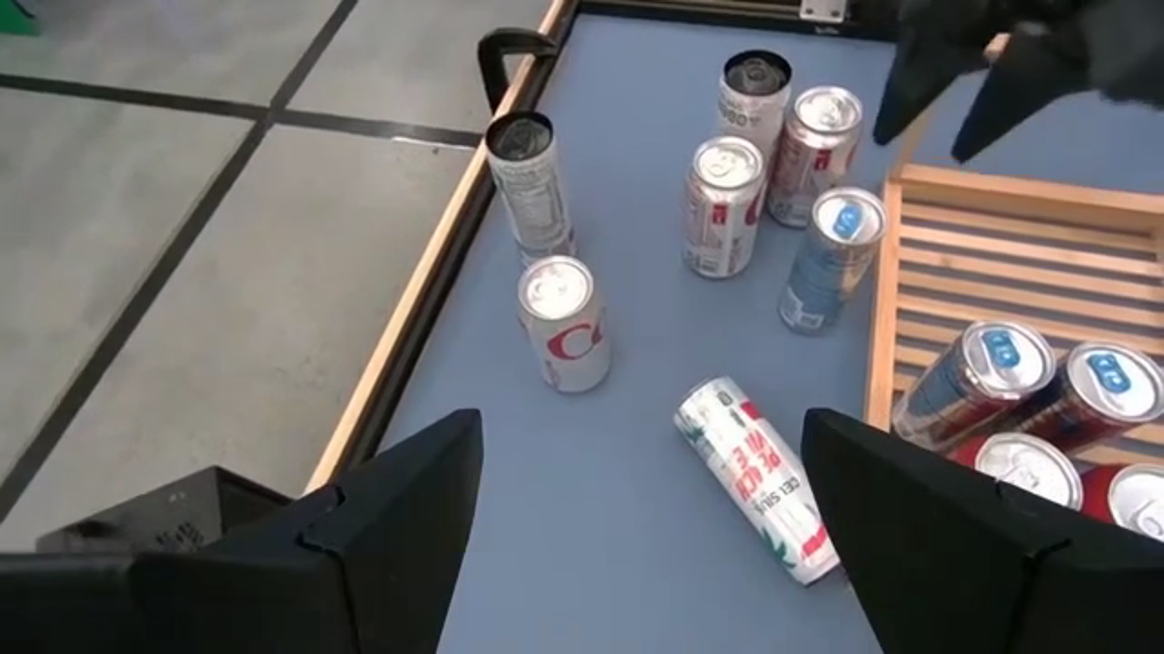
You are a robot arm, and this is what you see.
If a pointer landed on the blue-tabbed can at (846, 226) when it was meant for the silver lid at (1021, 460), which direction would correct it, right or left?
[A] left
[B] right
[B] right
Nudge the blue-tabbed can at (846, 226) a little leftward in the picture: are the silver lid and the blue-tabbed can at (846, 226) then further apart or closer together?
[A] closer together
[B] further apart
[B] further apart
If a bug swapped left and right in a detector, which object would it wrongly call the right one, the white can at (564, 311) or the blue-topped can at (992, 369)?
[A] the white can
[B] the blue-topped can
[A] the white can
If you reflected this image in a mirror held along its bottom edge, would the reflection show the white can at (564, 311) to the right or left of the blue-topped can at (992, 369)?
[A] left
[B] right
[A] left
